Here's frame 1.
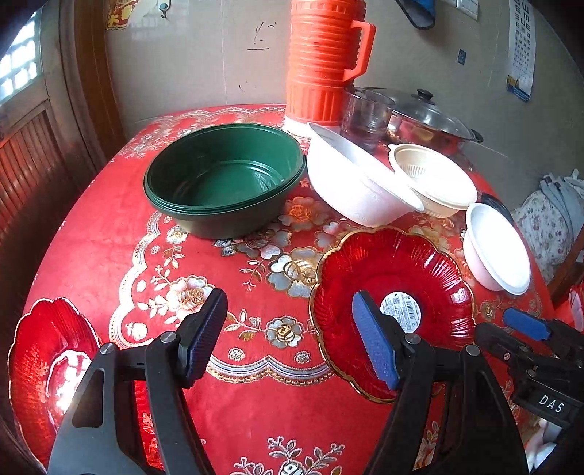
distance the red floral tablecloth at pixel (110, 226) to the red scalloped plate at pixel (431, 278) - 39cm
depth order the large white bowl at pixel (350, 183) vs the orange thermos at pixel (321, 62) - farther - the orange thermos
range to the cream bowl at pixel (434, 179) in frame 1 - 31cm
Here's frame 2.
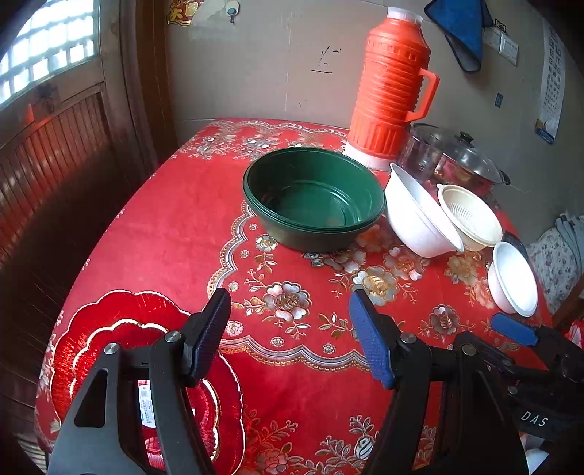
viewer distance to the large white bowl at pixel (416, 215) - 21cm
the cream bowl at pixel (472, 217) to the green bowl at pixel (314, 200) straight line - 32cm
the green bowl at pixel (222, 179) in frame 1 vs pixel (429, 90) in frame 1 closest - the green bowl at pixel (222, 179) in frame 1
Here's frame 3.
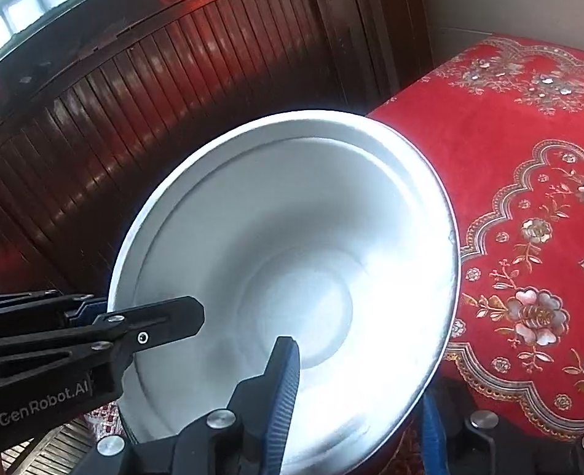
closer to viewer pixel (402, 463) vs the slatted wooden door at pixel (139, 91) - pixel (402, 463)
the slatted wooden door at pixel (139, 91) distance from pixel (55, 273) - 29cm
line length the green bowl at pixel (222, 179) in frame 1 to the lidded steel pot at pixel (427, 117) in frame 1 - 49cm
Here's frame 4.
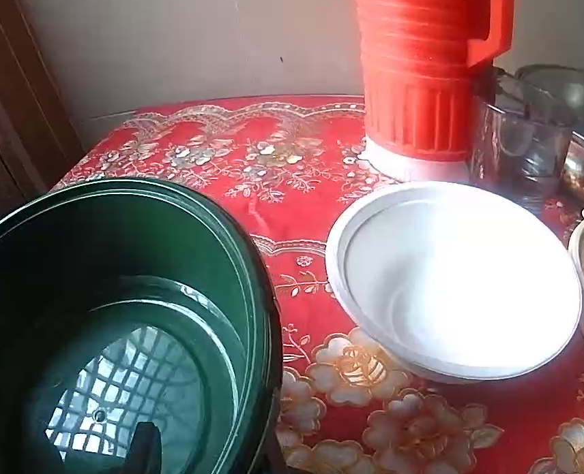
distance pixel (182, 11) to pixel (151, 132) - 19cm
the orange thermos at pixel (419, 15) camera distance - 28cm
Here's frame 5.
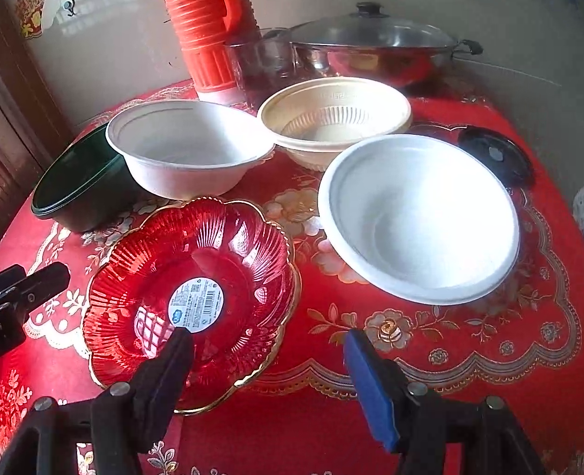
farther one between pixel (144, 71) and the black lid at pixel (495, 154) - pixel (144, 71)
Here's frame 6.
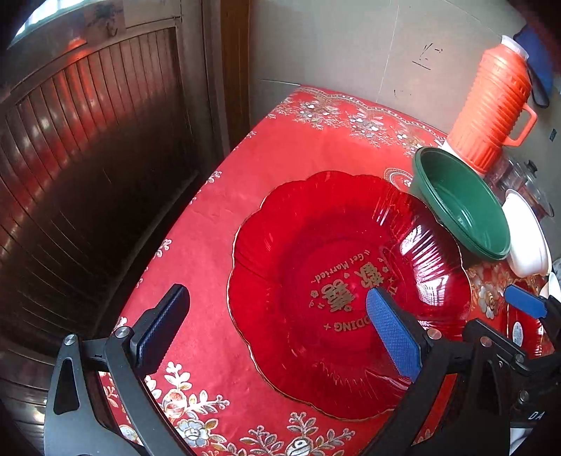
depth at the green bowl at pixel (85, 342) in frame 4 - 17cm
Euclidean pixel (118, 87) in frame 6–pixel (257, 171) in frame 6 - 29cm
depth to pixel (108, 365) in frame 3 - 11cm
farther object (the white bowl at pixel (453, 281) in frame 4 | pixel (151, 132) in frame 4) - pixel (151, 132) in frame 4
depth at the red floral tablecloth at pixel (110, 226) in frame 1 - 23cm
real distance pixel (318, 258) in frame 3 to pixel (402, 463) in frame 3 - 13cm
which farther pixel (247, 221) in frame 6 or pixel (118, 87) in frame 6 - pixel (118, 87) in frame 6
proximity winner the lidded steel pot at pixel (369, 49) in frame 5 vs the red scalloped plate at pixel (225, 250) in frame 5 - the red scalloped plate
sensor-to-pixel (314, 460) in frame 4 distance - 20cm
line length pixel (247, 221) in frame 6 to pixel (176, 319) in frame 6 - 9cm
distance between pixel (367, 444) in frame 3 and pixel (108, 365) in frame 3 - 8cm
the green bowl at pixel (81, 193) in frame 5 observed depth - 21cm
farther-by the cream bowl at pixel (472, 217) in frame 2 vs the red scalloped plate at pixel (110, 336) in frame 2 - 18cm
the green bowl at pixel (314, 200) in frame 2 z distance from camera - 33cm
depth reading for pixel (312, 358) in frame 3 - 16cm
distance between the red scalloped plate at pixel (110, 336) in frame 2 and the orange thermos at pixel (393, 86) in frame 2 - 52cm
